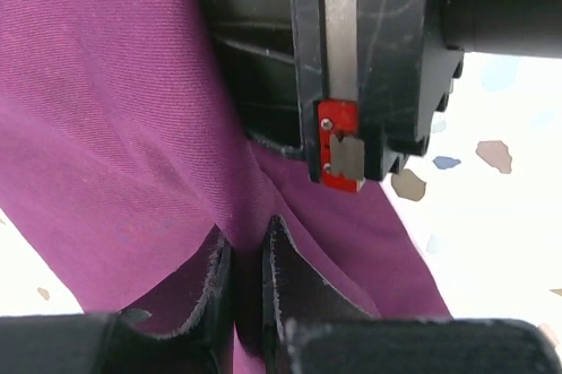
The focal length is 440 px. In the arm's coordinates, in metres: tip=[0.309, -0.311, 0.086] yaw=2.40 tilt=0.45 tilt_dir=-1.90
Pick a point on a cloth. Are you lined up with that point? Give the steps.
Cloth: at (80, 64)
Spot straight below the gripper: (275, 170)
Offset right in the image ≈ -0.057 m
Offset up in the image ≈ 0.049 m
Image right, in the arm's axes = (cos(yaw), sin(yaw)) = (cos(2.40), sin(2.40)) = (-0.737, 0.675)
Image up, in the arm's axes = (-sin(yaw), cos(yaw)) = (-0.675, -0.737)
Move = offset right × image right + offset up × image up = -0.057 × (-0.737, 0.675) + 0.049 × (-0.675, -0.737) = (0.009, -0.075) m
Goal = tip + move = (0.309, -0.311) + (0.009, -0.075) = (0.318, -0.386) m
Length of the move = √(0.009² + (-0.075)²) = 0.076 m
Lined up (within 0.02 m)? 0.076 ≥ 0.02, so no
